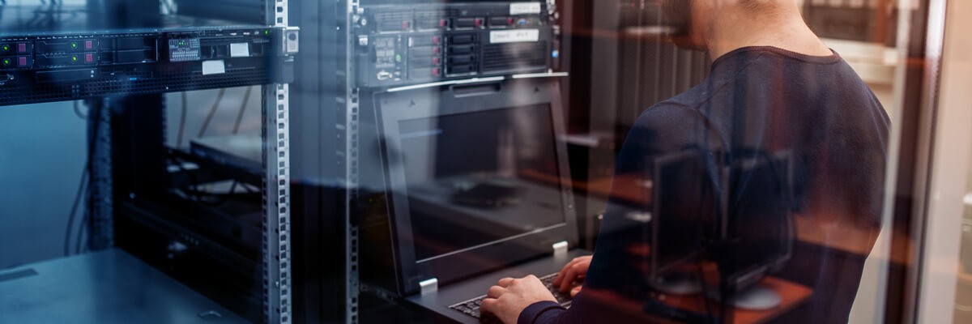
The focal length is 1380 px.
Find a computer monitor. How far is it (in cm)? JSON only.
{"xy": [475, 177], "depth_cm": 247.4}
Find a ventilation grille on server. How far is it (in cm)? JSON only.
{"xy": [514, 57], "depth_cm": 247.3}
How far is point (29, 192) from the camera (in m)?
2.821
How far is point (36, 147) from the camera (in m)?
2.806
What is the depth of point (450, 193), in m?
2.400
